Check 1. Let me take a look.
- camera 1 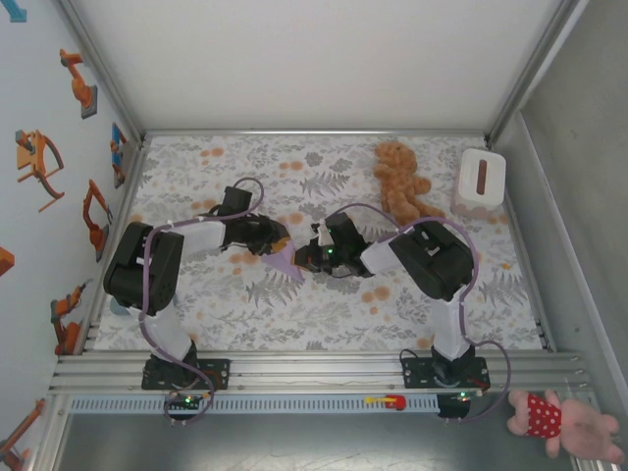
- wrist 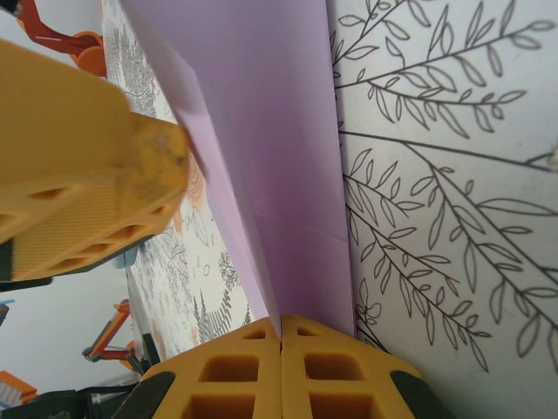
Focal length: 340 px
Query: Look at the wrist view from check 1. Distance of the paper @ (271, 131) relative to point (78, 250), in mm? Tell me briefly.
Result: Close to 60 mm.
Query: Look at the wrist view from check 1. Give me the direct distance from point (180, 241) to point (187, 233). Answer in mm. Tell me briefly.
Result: Around 22 mm, point to point.
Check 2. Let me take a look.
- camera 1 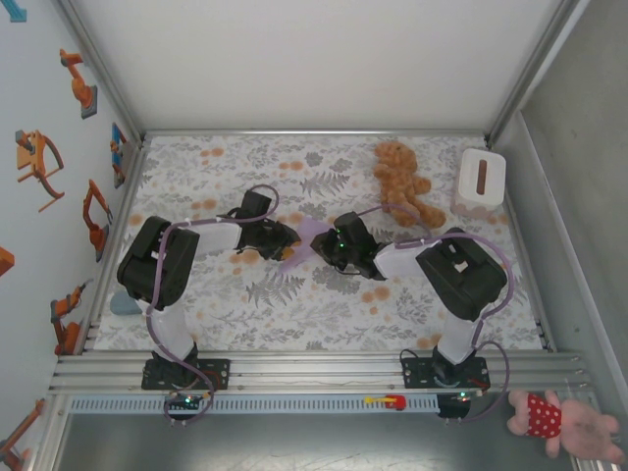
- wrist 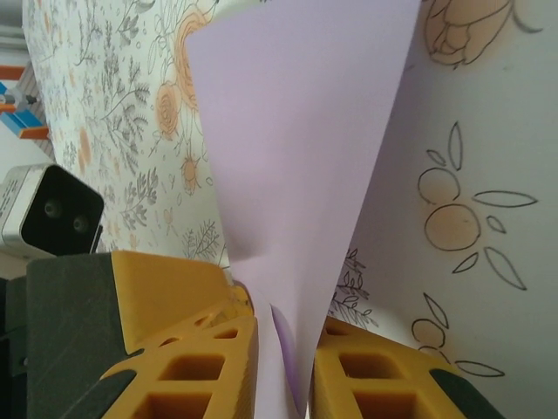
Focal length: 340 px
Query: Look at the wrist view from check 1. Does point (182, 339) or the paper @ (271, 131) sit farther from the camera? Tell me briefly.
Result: Point (182, 339) lies farther out.
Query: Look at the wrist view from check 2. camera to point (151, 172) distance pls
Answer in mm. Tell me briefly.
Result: 220 mm or so.
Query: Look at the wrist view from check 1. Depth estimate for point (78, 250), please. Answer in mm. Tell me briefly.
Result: Estimated at 91 mm.
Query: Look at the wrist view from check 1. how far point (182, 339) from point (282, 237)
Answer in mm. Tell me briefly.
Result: The distance is about 213 mm.
